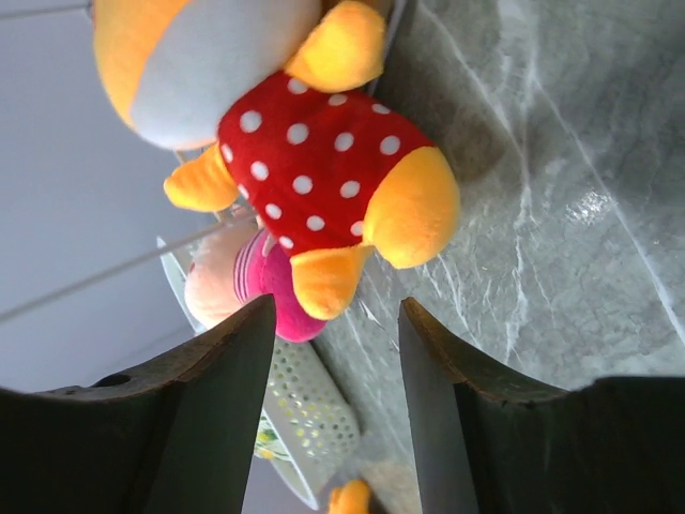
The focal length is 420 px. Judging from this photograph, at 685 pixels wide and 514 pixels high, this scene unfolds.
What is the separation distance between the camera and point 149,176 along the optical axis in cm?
49.9

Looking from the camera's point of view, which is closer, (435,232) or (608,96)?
(608,96)

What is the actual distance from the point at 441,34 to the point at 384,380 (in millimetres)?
282

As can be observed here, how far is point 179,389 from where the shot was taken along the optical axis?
7.1 cm

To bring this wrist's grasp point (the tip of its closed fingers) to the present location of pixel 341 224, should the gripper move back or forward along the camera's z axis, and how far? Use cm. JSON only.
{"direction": "forward", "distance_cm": 3.4}

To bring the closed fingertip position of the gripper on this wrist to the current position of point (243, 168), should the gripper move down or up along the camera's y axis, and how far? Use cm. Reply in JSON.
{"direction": "up", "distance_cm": 5.5}

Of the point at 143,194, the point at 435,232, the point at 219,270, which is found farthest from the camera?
the point at 143,194

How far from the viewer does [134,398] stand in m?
0.060

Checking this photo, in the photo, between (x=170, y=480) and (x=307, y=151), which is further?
(x=307, y=151)

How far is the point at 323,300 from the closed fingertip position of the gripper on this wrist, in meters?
0.046

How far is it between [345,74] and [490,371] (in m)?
0.121

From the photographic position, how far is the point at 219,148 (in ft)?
0.614

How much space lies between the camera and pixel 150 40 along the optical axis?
152mm

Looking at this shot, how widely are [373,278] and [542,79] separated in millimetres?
182

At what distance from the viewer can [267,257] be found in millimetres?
300

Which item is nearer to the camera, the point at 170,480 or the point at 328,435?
the point at 170,480

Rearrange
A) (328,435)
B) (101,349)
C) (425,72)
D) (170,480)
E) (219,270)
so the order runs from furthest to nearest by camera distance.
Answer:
(101,349) → (328,435) → (219,270) → (425,72) → (170,480)

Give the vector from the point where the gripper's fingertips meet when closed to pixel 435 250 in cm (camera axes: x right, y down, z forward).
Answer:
(3.8, -2.0, 1.2)

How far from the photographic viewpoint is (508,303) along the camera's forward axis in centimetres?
20.0

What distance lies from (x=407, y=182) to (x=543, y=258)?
65mm

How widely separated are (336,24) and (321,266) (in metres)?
0.099

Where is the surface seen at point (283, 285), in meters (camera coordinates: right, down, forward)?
(-0.048, 0.022, 0.299)

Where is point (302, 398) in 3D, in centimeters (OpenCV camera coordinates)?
(-5.0, 15.1, 44.0)

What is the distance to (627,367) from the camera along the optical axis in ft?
0.536

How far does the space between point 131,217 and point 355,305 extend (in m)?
0.351

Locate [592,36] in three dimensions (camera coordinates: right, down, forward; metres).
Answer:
(0.071, -0.064, 0.123)

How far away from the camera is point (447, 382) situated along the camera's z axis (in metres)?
0.077
